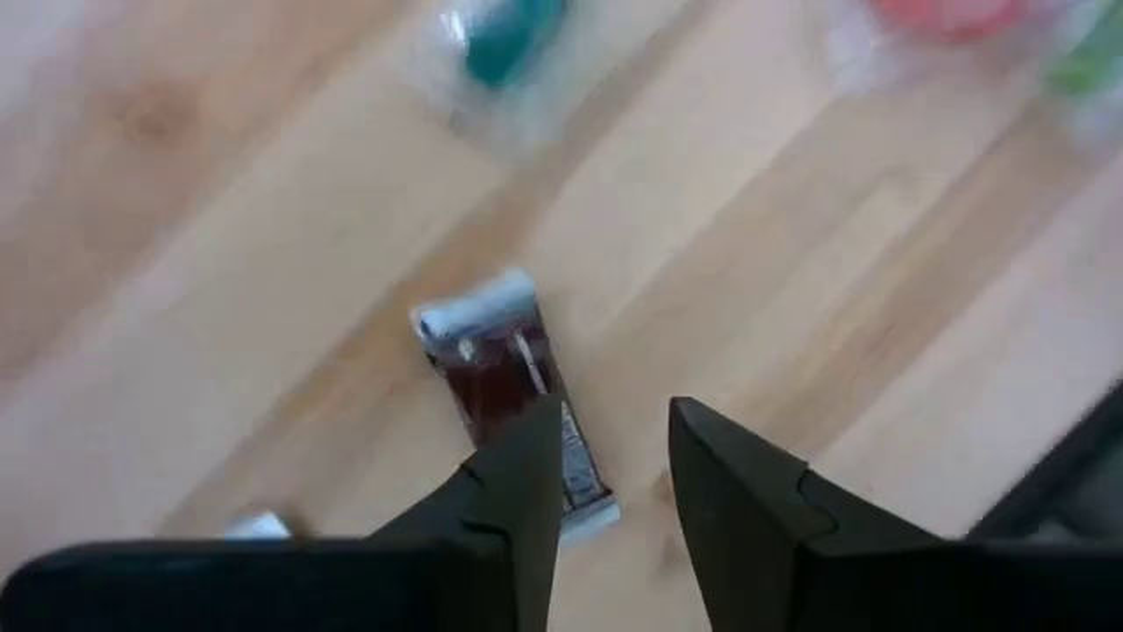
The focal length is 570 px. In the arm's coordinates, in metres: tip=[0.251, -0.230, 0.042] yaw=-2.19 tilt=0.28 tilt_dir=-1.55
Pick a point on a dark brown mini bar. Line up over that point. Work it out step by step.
Dark brown mini bar: at (509, 380)
Where the gripper would land: (566, 361)
Gap right in the image ≈ -0.017 m
Gap up in the image ≈ -0.002 m
Image right, in the arm's axes = (cos(yaw), sin(yaw)) = (cos(-2.19), sin(-2.19)) = (-0.580, -0.814)
Image up, in the arm's axes = (-sin(yaw), cos(yaw)) = (0.814, -0.580)
Move = gap right × image right + gap up × image up = -0.017 × (-0.580, -0.814) + (-0.002) × (0.814, -0.580) = (0.008, 0.015) m
New position = tip + move = (0.251, -0.230) + (0.008, 0.015) = (0.259, -0.215) m
Distance to move = √(0.008² + 0.015²) = 0.017 m
Lined up to begin with (within 0.02 m)? 0.017 < 0.02, so yes
